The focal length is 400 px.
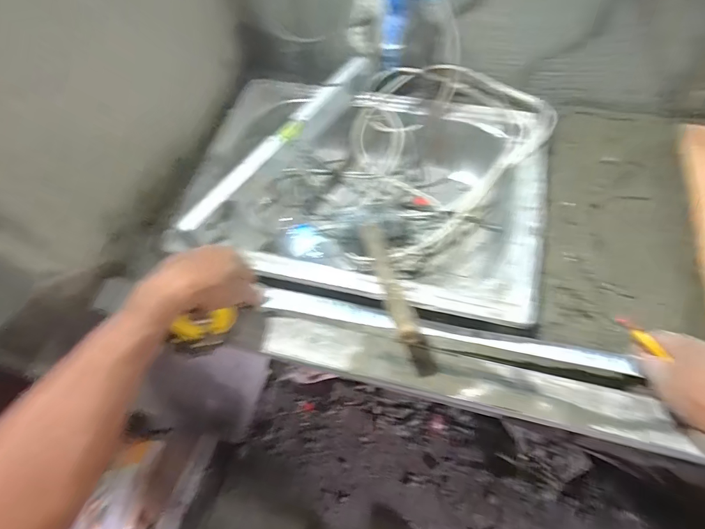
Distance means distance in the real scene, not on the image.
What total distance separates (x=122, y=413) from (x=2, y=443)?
7.5cm

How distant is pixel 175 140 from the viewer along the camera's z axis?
64.8 centimetres

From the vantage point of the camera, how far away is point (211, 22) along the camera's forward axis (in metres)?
0.669

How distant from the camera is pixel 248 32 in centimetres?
71.9

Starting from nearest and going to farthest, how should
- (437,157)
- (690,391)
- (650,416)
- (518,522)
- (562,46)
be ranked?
1. (690,391)
2. (650,416)
3. (562,46)
4. (437,157)
5. (518,522)

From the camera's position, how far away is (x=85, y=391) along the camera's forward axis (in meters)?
0.300

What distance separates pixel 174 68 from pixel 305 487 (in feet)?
3.923

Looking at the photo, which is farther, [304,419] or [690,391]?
[304,419]

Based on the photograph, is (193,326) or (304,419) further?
(304,419)

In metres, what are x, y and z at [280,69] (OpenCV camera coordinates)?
(-0.141, -0.378, 0.778)

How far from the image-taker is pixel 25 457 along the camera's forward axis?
26.7cm

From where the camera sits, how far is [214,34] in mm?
678

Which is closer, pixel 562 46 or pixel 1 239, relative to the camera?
pixel 1 239

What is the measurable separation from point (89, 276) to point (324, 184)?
42.7 cm

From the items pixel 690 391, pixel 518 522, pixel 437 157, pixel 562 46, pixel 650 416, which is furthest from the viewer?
pixel 518 522

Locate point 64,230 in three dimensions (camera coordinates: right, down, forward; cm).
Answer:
(-34.4, -4.1, 47.8)

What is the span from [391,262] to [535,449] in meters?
0.986

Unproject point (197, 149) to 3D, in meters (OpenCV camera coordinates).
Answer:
(-0.269, -0.200, 0.696)

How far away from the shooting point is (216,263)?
0.410m

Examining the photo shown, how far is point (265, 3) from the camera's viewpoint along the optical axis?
702 mm

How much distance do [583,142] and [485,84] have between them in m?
0.201

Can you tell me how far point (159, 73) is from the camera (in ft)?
1.972

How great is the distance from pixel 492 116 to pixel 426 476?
42.70 inches
